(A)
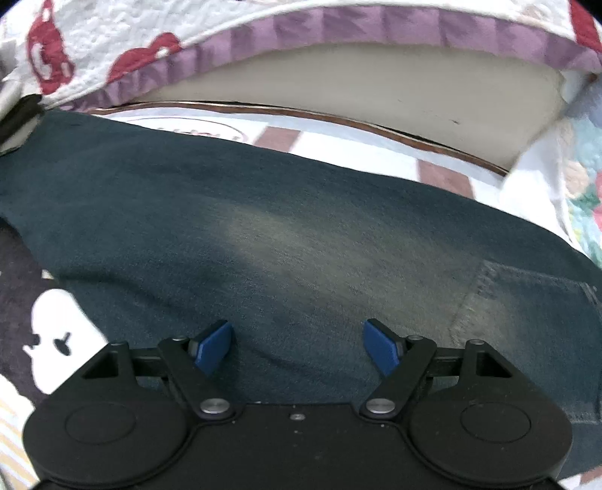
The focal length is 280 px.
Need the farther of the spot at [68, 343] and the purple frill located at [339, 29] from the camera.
the purple frill located at [339, 29]
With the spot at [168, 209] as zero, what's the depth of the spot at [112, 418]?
-14 centimetres
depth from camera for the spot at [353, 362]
14 centimetres
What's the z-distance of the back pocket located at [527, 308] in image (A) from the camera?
15 centimetres
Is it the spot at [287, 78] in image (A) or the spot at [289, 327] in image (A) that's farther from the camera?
the spot at [287, 78] in image (A)
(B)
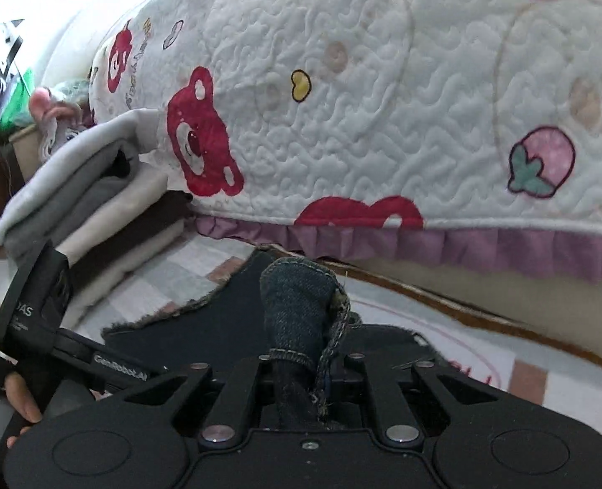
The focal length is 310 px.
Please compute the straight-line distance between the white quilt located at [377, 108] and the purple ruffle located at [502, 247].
19 centimetres
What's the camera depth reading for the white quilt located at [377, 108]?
30 centimetres
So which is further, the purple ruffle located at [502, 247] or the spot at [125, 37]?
the spot at [125, 37]
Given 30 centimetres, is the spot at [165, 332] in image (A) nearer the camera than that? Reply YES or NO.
YES
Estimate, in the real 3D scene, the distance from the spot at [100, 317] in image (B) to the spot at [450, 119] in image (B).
53 centimetres
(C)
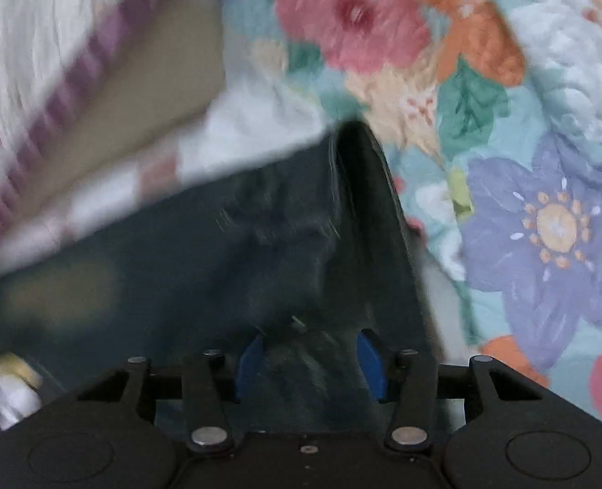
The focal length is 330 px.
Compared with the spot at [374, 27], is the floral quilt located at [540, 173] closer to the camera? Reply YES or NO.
YES
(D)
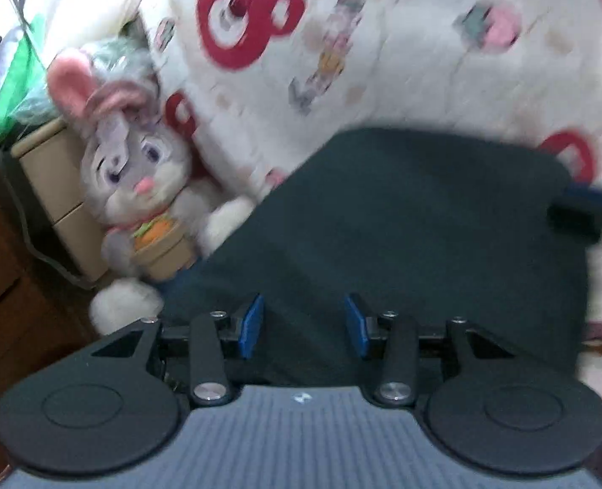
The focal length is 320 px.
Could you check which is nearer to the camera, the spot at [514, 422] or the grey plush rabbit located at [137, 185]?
the spot at [514, 422]
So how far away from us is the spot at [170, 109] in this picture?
52 centimetres
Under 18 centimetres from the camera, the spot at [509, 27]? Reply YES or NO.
NO
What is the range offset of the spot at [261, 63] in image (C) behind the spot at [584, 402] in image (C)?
22 centimetres
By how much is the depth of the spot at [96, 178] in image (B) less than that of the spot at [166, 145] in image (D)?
7 centimetres
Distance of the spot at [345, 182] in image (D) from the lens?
23 centimetres
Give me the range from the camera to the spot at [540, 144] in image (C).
17 centimetres
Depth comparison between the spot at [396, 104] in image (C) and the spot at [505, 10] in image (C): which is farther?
the spot at [396, 104] in image (C)
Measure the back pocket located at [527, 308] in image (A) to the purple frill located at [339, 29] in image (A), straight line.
31 centimetres
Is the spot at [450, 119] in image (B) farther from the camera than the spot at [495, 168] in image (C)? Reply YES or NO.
YES
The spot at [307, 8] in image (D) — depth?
35 centimetres
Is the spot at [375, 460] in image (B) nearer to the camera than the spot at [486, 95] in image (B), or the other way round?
the spot at [375, 460] in image (B)
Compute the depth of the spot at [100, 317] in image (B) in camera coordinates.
40 centimetres
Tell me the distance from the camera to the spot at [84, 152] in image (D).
42 centimetres
